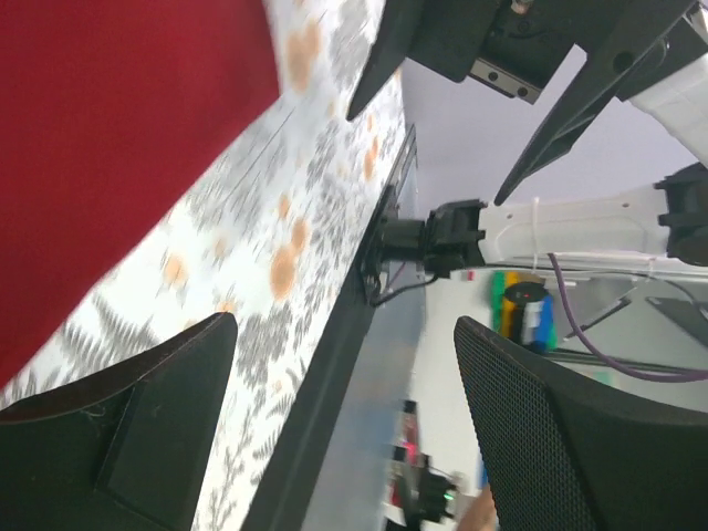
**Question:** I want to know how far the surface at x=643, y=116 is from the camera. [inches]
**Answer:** Approx. 25.9 inches.

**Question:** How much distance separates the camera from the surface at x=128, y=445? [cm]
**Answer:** Approx. 7.9 centimetres.

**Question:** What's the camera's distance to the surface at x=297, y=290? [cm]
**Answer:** Approx. 38.0 centimetres.

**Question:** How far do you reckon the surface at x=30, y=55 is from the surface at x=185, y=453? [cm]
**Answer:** Approx. 14.4 centimetres.

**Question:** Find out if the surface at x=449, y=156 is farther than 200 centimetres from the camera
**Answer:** Nope.

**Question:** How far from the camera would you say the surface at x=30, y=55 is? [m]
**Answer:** Approx. 0.148 metres.

